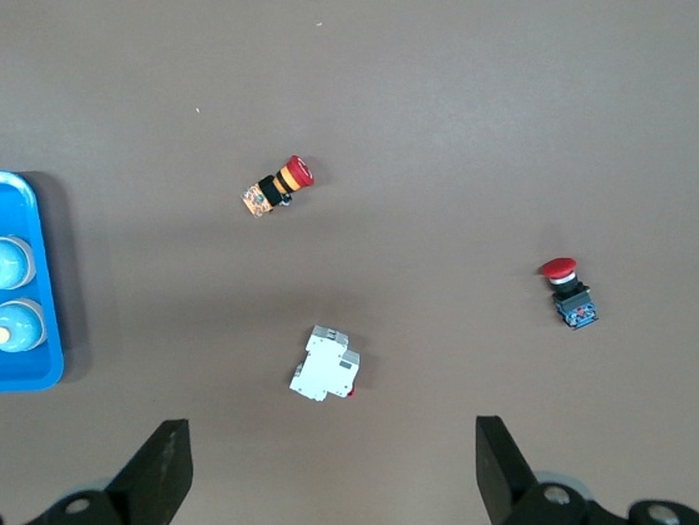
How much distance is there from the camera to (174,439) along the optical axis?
139 mm

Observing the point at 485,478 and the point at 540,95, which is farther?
the point at 540,95

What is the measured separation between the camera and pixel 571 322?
55.1 centimetres

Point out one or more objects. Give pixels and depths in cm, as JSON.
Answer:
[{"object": "tray", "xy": [43, 374], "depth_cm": 60.1}]

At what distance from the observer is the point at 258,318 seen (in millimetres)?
599

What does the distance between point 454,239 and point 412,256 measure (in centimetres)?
5.2

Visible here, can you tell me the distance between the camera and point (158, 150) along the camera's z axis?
56.4 centimetres

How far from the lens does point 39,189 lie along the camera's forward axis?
0.58 metres

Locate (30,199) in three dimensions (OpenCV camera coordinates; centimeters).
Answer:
(-35.9, -7.1, 55.1)

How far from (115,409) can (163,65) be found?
0.43 metres

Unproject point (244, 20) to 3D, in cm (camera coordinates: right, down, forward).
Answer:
(-11.5, -26.7, 52.9)

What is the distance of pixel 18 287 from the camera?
0.60 m

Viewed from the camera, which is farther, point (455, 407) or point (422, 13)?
point (455, 407)

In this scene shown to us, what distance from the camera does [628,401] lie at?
0.59 meters

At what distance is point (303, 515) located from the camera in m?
0.65

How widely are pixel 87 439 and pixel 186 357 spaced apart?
0.595 ft

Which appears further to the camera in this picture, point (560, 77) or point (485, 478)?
point (560, 77)

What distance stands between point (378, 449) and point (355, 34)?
1.645ft
